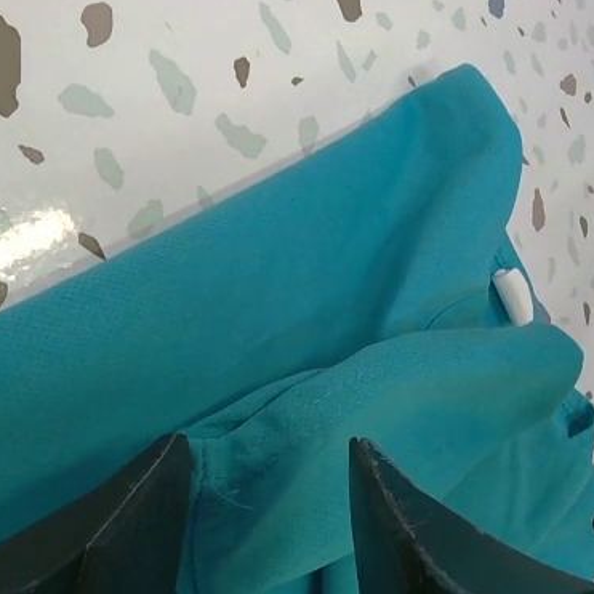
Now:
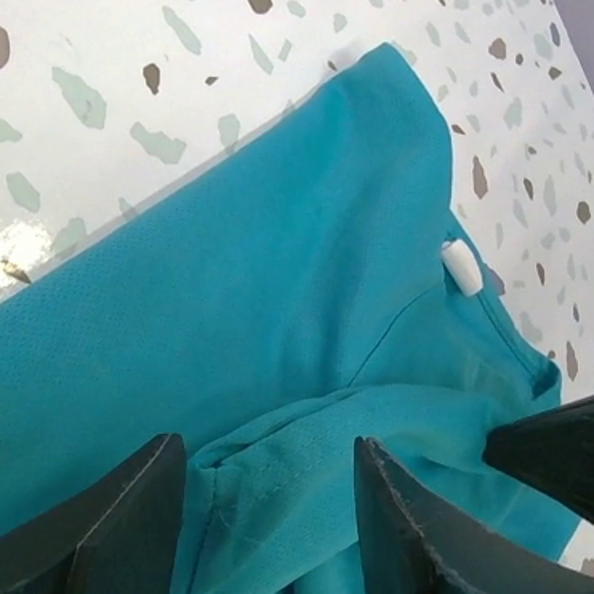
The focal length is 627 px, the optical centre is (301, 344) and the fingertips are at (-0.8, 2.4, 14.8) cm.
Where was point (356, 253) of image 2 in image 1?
[411, 262]
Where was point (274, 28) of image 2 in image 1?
[361, 37]
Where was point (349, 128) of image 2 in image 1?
[422, 139]
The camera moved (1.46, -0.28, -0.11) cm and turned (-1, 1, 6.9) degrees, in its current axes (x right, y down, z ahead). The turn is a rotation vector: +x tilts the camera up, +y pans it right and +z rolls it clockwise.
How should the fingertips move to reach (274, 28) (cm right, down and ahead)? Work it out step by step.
Same point in image 1: (361, 37)
Lens distortion: small
With the camera's turn undone = (361, 37) rotated by (1, -1, -6.9) degrees = (312, 19)
Parallax in x = 312 − 274 = 38 px
Pixels from centre = 312 − 301 = 11 px
Depth = (focal length × move right − pixels from centre × move ahead) / parallax = (627 × 1.46 − 11 × (-0.11)) / 38 = (915.42 − (-1.21)) / 38 = 916.63 / 38 = 24.1 cm
Right of the camera ≈ -1.1 cm
Down from the camera ≈ -12.3 cm
Offset = (right, down, depth) − fingertips = (-1.1, -12.3, 24.1) − (-0.8, 2.4, 14.8) = (-0.3, -14.7, 9.3) cm
Would the fingertips close on that exact spot? no
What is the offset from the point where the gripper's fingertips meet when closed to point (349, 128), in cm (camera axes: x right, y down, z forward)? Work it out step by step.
Same point in image 1: (422, 139)
Lens distortion: small
With the camera's turn undone = (422, 139) rotated by (1, -1, -6.9) degrees = (385, 115)
Parallax in x = 385 − 349 = 36 px
Pixels from centre = 385 − 301 = 84 px
Depth = (focal length × move right − pixels from centre × move ahead) / parallax = (627 × 1.46 − 84 × (-0.11)) / 36 = (915.42 − (-9.24)) / 36 = 924.66 / 36 = 25.7 cm
Right of the camera = (x − centre x) × depth / focal length = (349 − 301) × 25.7 / 627 = 2.0 cm
Down from the camera = (y − centre y) × depth / focal length = (128 − 344) × 25.7 / 627 = -8.9 cm
Offset = (right, down, depth) − fingertips = (2.0, -8.9, 25.7) − (-0.8, 2.4, 14.8) = (2.8, -11.3, 10.9) cm
Would the fingertips close on that exact spot? no
